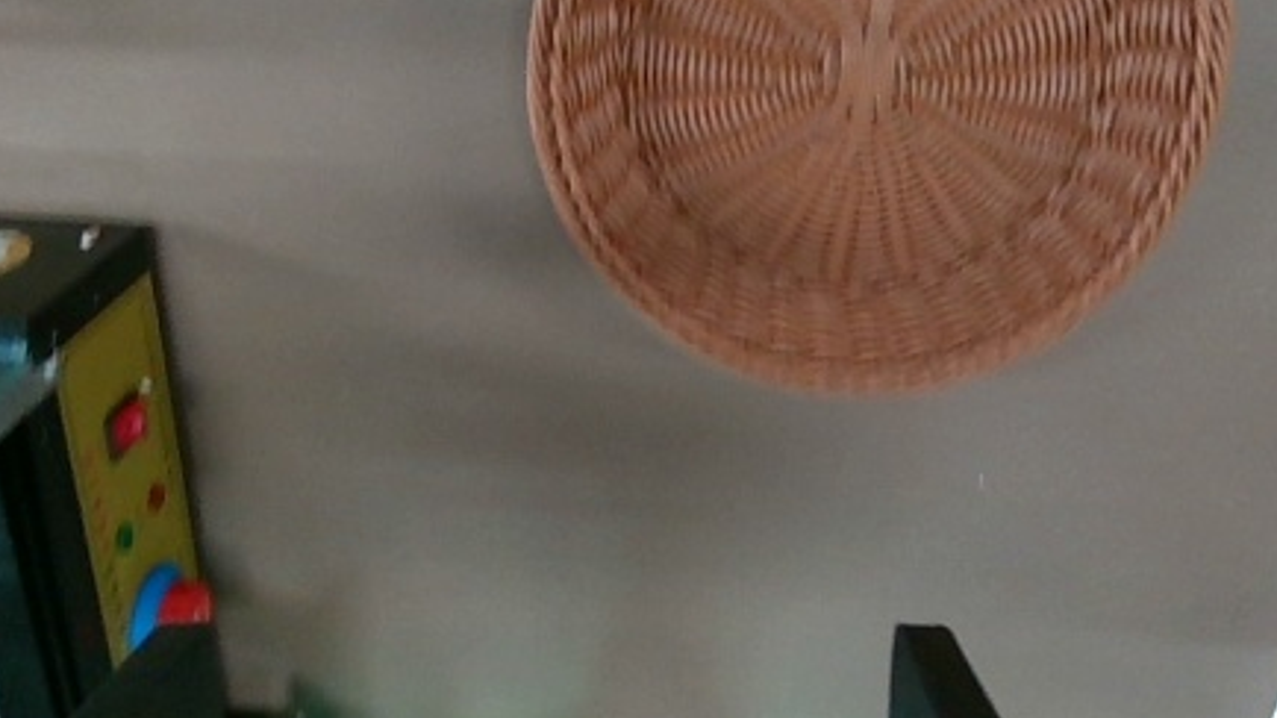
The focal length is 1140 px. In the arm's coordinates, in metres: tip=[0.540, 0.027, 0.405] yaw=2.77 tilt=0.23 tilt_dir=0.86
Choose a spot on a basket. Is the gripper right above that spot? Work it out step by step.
Basket: pixel (881, 25)
Going straight down, the gripper lands at: (682, 75)
Error right in the image ~ 0.090 m
Error up in the image ~ 0.023 m
Image right, in the arm's axes = (cos(yaw), sin(yaw)) = (cos(2.77), sin(2.77)) = (-0.932, 0.363)
Image up, in the arm's axes = (-sin(yaw), cos(yaw)) = (-0.363, -0.932)
Move = error right * image right + error up * image up = 0.090 * (-0.932, 0.363) + 0.023 * (-0.363, -0.932) = (-0.092, 0.011) m
Target = tip + move = (0.540, 0.027) + (-0.092, 0.011) = (0.448, 0.038) m
Distance to move = sqrt((-0.092)**2 + 0.011**2) = 0.093 m
Lined up (within 0.02 m)? 0.093 >= 0.02, so no
